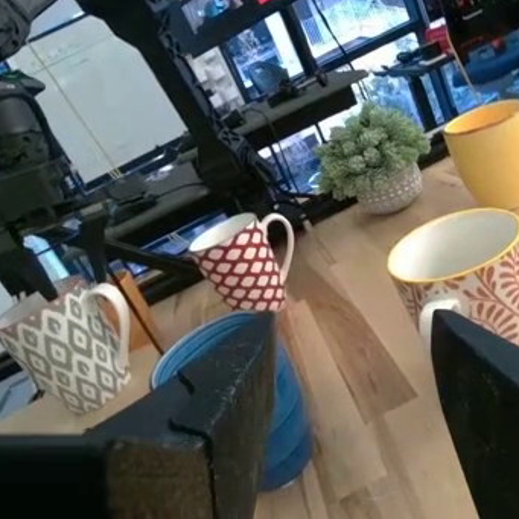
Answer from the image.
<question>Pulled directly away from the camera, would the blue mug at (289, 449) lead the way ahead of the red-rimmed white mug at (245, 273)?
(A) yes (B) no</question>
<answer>B</answer>
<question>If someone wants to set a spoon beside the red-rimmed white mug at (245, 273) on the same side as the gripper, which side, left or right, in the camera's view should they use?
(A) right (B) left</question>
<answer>A</answer>
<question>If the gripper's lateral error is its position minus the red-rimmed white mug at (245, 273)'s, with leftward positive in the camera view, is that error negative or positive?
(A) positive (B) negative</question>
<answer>B</answer>
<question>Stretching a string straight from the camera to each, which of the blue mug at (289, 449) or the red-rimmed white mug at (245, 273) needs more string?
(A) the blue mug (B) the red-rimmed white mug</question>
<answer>B</answer>
